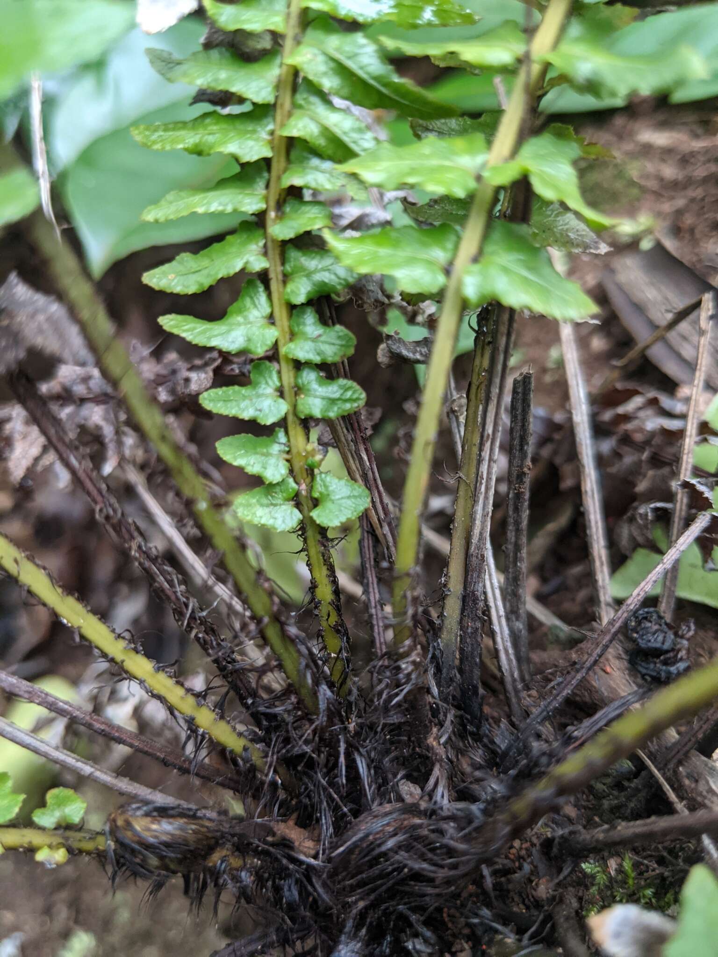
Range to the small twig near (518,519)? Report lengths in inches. 6.1 inches
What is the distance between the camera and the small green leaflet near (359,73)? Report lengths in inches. 5.2 inches
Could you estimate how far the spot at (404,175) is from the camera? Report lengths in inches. 4.4 inches
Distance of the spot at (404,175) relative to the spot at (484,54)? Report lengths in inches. 0.9 inches
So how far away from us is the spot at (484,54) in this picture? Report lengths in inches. 4.5 inches
